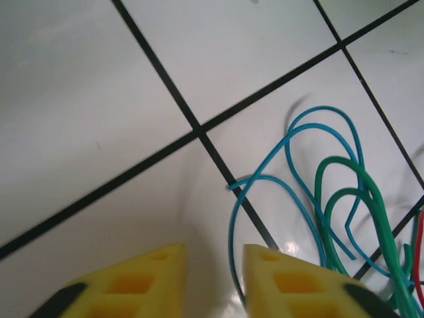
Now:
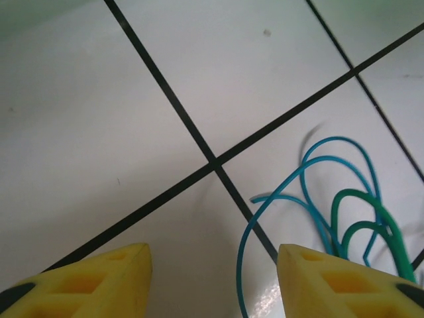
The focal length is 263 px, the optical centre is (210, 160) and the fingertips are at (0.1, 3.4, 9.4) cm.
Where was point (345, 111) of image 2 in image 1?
[331, 82]
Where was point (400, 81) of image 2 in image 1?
[386, 57]
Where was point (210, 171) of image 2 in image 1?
[194, 138]
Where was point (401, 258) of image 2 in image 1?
[383, 224]
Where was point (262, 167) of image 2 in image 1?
[247, 136]
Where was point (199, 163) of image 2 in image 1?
[183, 130]
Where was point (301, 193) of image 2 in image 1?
[285, 164]
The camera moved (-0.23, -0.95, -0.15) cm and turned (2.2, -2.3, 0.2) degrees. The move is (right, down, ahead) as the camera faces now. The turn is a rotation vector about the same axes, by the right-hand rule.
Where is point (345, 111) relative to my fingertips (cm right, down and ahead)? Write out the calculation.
Match in image 1: (331, 82)
Lens distortion: small
With the camera's turn undone = (331, 82) rotated by (-2.2, 2.3, -0.2) degrees = (342, 91)
Disparity in y = 91 - 111 = -20 px
Pixels from centre = 91 - 160 = -69 px
Depth = (focal length * move down - pixels from centre * move ahead) / disparity = (263 * (-0.95) - (-69) * (-0.15)) / (-20) = (-249.85 - 10.35) / (-20) = -260.2 / (-20) = 13.0 cm
Right of the camera = (x - centre x) * depth / focal length = (345 - 210) * 13.0 / 263 = 6.7 cm
Down from the camera = (y - centre y) * depth / focal length = (111 - 160) * 13.0 / 263 = -2.4 cm
Offset = (right, down, depth) - fingertips = (6.7, -2.4, 13.0) - (0.1, 3.4, 9.4) = (6.6, -5.8, 3.6) cm
Between the fingers? no
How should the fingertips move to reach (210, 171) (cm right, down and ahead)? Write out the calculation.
Match in image 1: (194, 138)
Lens distortion: small
With the camera's turn undone = (194, 138) rotated by (-2.2, 2.3, -0.2) degrees = (205, 148)
Disparity in y = 148 - 171 = -23 px
Pixels from centre = 148 - 160 = -12 px
Depth = (focal length * move down - pixels from centre * move ahead) / disparity = (263 * (-0.95) - (-12) * (-0.15)) / (-23) = (-249.85 - 1.8) / (-23) = -251.65 / (-23) = 10.9 cm
Right of the camera = (x - centre x) * depth / focal length = (210 - 210) * 10.9 / 263 = 0.0 cm
Down from the camera = (y - centre y) * depth / focal length = (171 - 160) * 10.9 / 263 = 0.5 cm
Offset = (right, down, depth) - fingertips = (0.0, 0.5, 10.9) - (0.1, 3.4, 9.4) = (-0.1, -2.9, 1.5) cm
Between the fingers? no
